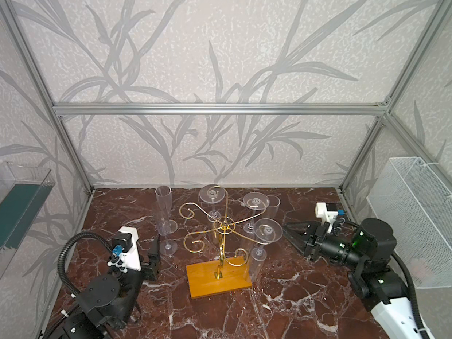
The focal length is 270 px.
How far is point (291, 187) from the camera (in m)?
1.248
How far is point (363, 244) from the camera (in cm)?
54.3
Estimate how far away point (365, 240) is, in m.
0.533
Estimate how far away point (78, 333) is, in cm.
47.7
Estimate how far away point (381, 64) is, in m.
0.872
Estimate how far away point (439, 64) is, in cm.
78.1
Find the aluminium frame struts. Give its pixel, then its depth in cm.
(62, 110), 96.0 cm
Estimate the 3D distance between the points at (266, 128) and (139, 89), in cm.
49.8
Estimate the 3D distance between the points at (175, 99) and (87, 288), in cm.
73.8
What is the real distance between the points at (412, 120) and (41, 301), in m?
1.394
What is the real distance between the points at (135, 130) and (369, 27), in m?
0.838
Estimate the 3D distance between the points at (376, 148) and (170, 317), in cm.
100.6
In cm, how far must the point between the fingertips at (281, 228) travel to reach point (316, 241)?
10.5
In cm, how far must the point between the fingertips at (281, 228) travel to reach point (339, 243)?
13.4
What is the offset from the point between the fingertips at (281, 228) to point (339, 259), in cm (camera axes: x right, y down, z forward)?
10.7, 6.4, -7.9
